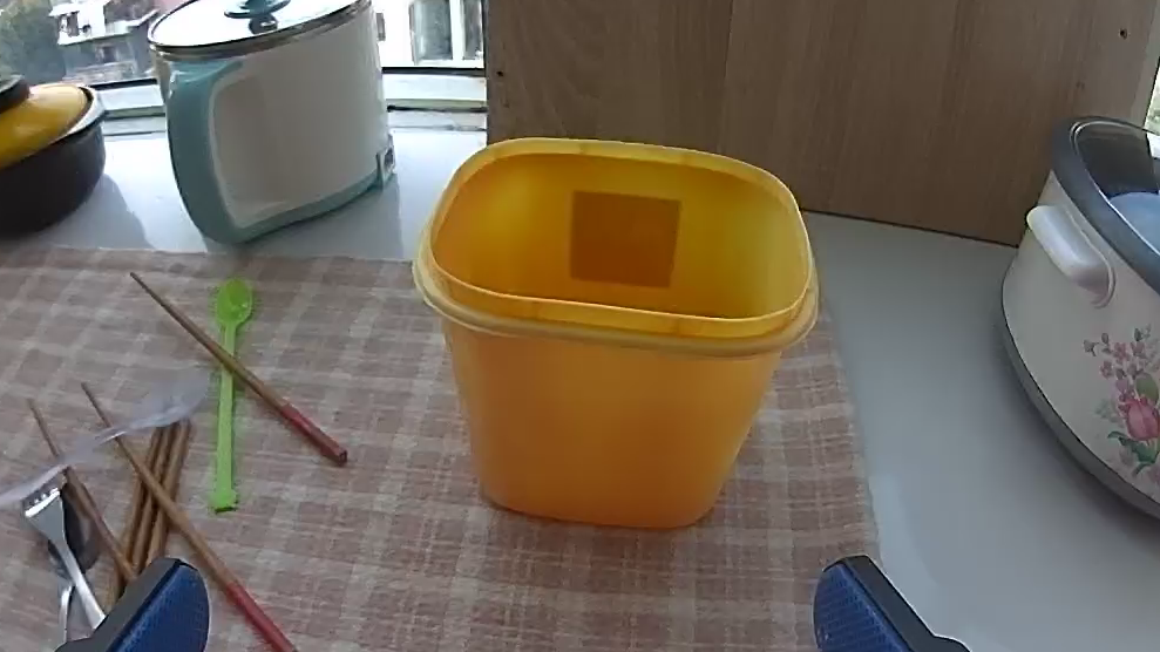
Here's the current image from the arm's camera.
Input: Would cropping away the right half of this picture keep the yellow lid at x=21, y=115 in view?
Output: Yes.
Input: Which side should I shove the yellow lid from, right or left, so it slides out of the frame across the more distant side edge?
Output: Left.
